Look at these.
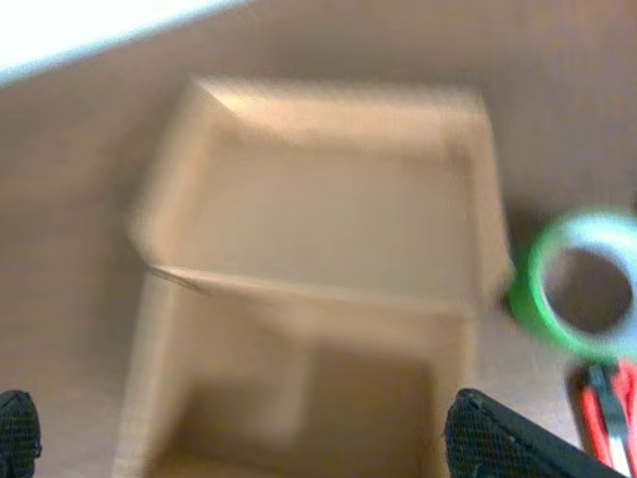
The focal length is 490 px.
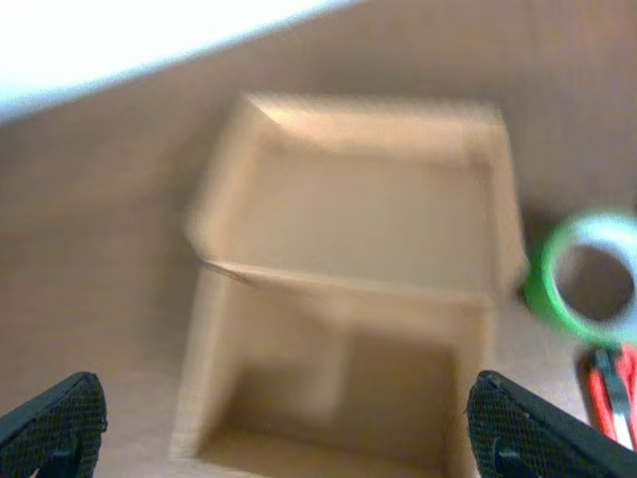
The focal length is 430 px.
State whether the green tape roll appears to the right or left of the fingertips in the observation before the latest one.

Right.

